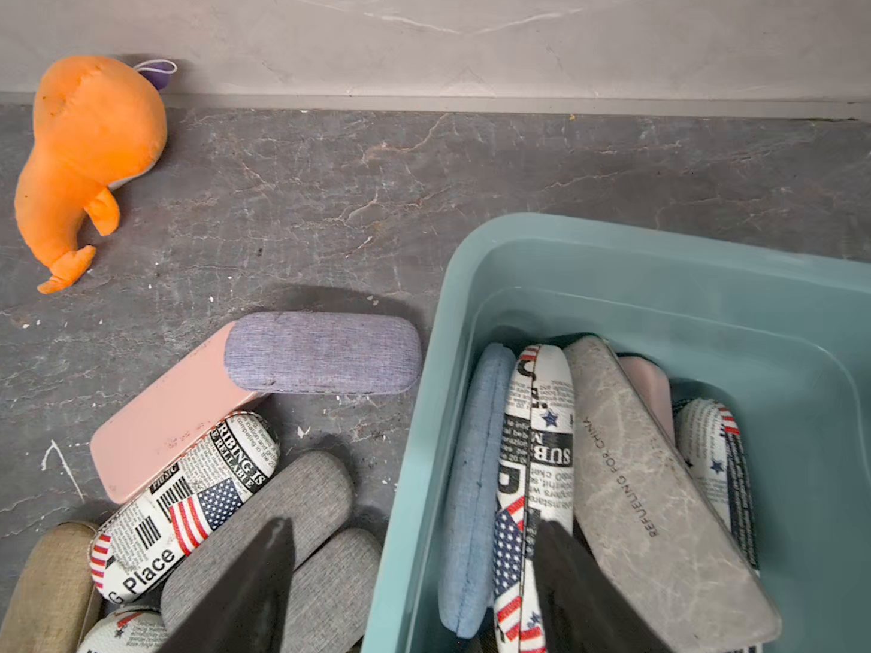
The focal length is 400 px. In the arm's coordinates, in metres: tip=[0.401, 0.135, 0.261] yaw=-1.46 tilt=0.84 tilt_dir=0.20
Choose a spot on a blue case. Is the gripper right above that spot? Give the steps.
Blue case: at (477, 495)
Where the gripper would land: (439, 510)
Offset right in the picture ≈ 0.019 m
Offset up in the picture ≈ 0.004 m
Picture right, in the arm's axes = (cos(yaw), sin(yaw)) = (cos(-1.46), sin(-1.46)) = (0.111, -0.994)
Picture up, in the arm's axes = (-sin(yaw), cos(yaw)) = (0.994, 0.111)
Move = offset right × picture right + offset up × picture up = 0.019 × (0.111, -0.994) + 0.004 × (0.994, 0.111) = (0.006, -0.018) m
Goal = tip + move = (0.401, 0.135) + (0.006, -0.018) = (0.407, 0.117) m
Distance to move = √(0.006² + (-0.018)²) = 0.019 m
Lined up (within 0.02 m)? 0.019 < 0.02, so yes
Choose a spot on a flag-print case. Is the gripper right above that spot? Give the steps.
Flag-print case: at (540, 422)
Where the gripper would land: (439, 510)
Offset right in the picture ≈ 0.050 m
Offset up in the picture ≈ 0.037 m
Picture right, in the arm's axes = (cos(yaw), sin(yaw)) = (cos(-1.46), sin(-1.46)) = (0.111, -0.994)
Picture up, in the arm's axes = (-sin(yaw), cos(yaw)) = (0.994, 0.111)
Move = offset right × picture right + offset up × picture up = 0.050 × (0.111, -0.994) + 0.037 × (0.994, 0.111) = (0.042, -0.046) m
Goal = tip + move = (0.401, 0.135) + (0.042, -0.046) = (0.443, 0.089) m
Distance to move = √(0.042² + (-0.046)²) = 0.062 m
Lined up (within 0.02 m)? 0.062 ≥ 0.02, so no
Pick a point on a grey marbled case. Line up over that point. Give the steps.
Grey marbled case: at (656, 495)
Where the gripper would land: (439, 510)
Offset right in the picture ≈ 0.116 m
Offset up in the picture ≈ 0.004 m
Picture right, in the arm's axes = (cos(yaw), sin(yaw)) = (cos(-1.46), sin(-1.46)) = (0.111, -0.994)
Picture up, in the arm's axes = (-sin(yaw), cos(yaw)) = (0.994, 0.111)
Move = offset right × picture right + offset up × picture up = 0.116 × (0.111, -0.994) + 0.004 × (0.994, 0.111) = (0.017, -0.115) m
Goal = tip + move = (0.401, 0.135) + (0.017, -0.115) = (0.418, 0.020) m
Distance to move = √(0.017² + (-0.115)²) = 0.116 m
Lined up already (within 0.02 m)? 0.116 ≥ 0.02, so no
